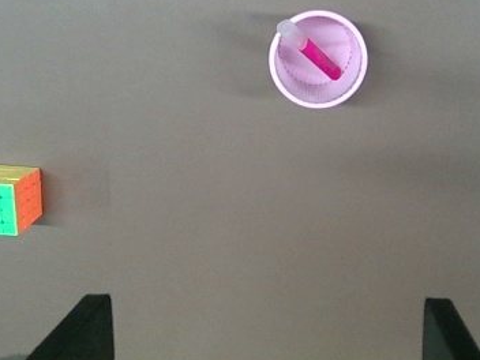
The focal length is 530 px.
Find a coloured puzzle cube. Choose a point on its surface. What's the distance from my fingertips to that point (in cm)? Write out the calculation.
Where the fingertips would meet: at (267, 329), depth ≈ 16.4 cm
Coloured puzzle cube: at (2, 195), depth ≈ 55.7 cm
Ahead = object depth - fingertip depth = 55.7 - 16.4 = 39.3 cm
Right of the fingertips ≈ -30.7 cm
Down from the fingertips ≈ 0.8 cm
Straight-line distance = sqrt(ahead^2 + right^2 + down^2) = sqrt(39.3^2 + (-30.7)^2 + 0.8^2) = 49.9 cm
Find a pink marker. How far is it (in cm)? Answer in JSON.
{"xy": [295, 38], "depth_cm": 47.6}
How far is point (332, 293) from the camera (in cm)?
65.2
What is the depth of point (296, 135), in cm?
60.3
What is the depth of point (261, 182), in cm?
61.6
